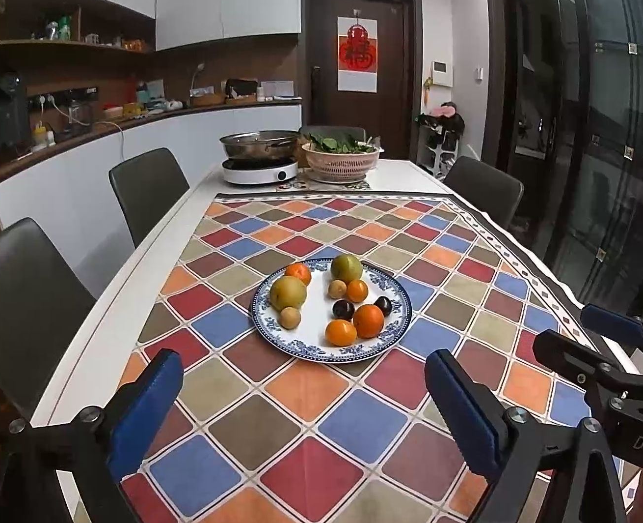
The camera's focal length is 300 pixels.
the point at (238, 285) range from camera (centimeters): 45.9
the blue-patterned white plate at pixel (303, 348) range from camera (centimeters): 33.7
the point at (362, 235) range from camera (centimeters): 61.5
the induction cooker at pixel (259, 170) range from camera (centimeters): 84.6
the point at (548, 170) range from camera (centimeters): 131.6
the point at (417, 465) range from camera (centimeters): 22.2
